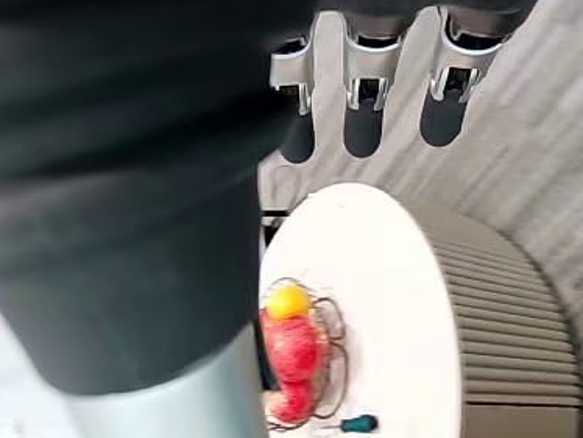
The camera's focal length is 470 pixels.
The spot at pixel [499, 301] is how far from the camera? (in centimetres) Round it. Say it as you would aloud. Sixty-one centimetres
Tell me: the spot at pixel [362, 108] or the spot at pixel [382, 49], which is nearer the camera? The spot at pixel [382, 49]
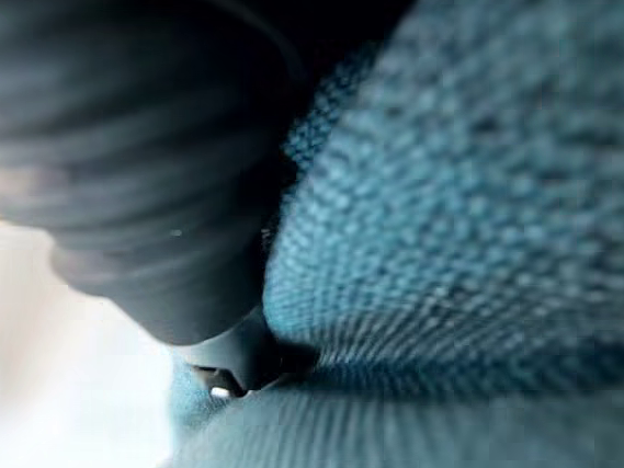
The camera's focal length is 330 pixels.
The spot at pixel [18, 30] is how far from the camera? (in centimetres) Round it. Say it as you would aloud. Four centimetres
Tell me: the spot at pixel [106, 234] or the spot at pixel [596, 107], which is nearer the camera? The spot at pixel [596, 107]
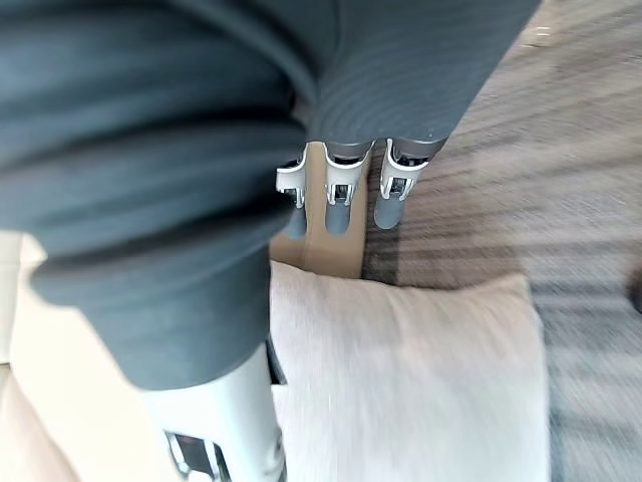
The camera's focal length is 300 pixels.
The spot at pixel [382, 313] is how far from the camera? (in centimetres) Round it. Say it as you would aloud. Twenty-nine centimetres
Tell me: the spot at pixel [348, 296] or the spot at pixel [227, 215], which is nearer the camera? The spot at pixel [227, 215]
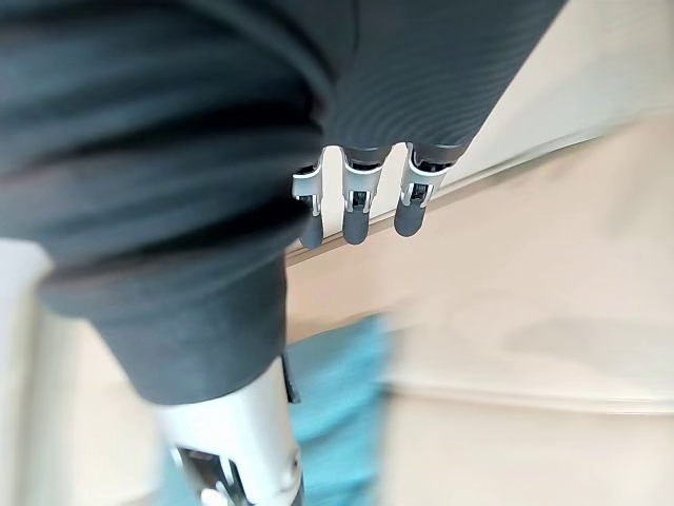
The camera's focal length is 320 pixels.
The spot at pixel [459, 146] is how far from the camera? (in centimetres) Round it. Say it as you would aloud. Nine centimetres
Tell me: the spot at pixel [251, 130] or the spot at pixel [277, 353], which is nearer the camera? The spot at pixel [251, 130]
